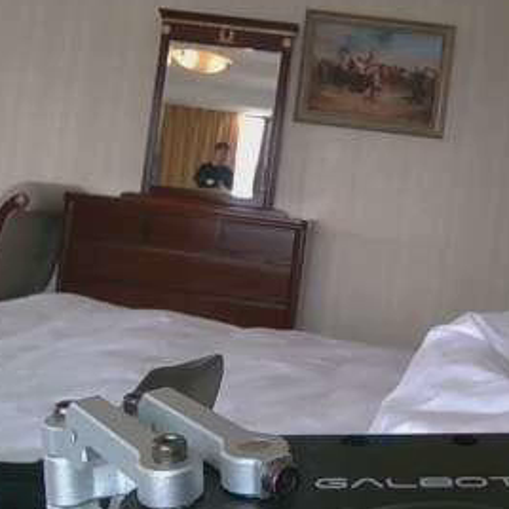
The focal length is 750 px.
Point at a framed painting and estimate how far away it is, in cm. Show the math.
Pixel: (375, 73)
Opposite edges: (303, 65), (446, 82)
Span in the image = √((446 − 303)² + (82 − 65)²) = 144 px
Actual span ≈ 75.1 cm
Depth = focal length × actual span / span in the image = 750 × 75.1 / 144 = 391.1 cm
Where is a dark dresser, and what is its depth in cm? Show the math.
Pixel: (188, 255)
Opposite edges: (64, 236), (301, 275)
Span in the image = √((301 − 64)² + (275 − 236)²) = 240 px
Actual span ≈ 111.2 cm
Depth = focal length × actual span / span in the image = 750 × 111.2 / 240 = 347.5 cm
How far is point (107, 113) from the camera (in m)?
3.93
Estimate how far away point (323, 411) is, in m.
1.26
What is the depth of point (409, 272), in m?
3.89
